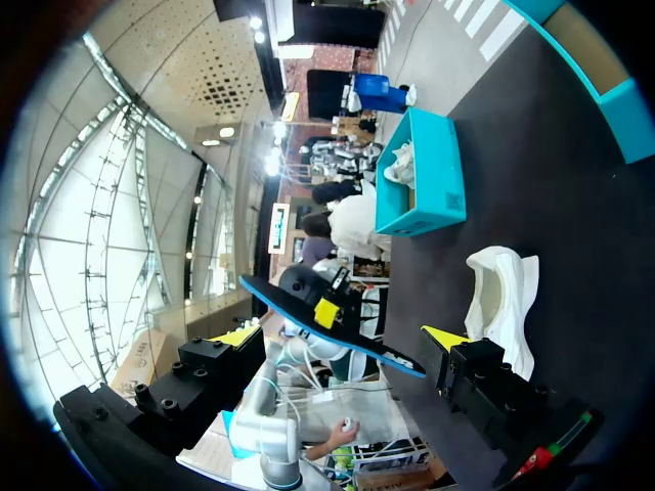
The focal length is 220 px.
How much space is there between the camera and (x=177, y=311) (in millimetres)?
4394

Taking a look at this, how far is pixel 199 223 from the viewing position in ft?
17.805

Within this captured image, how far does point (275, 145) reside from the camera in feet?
20.171

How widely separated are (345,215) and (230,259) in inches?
261.29

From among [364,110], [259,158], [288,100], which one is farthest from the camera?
[259,158]

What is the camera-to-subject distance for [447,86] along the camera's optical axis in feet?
4.984

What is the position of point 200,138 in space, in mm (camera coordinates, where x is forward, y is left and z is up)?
(5160, 4598, 3670)

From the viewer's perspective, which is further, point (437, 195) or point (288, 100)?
point (288, 100)

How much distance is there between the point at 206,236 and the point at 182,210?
1.236m

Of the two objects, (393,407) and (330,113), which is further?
(330,113)

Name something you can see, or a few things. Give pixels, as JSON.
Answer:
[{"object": "insole", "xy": [307, 307]}]

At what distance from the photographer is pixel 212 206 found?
5909 mm

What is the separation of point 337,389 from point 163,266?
5.469 m

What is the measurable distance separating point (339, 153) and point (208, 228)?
15.244 ft

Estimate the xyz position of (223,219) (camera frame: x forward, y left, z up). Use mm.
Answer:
(6463, 3999, 1093)

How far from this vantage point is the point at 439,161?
450mm

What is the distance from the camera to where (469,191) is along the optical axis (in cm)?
43.6

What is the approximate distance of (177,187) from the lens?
444.8 cm
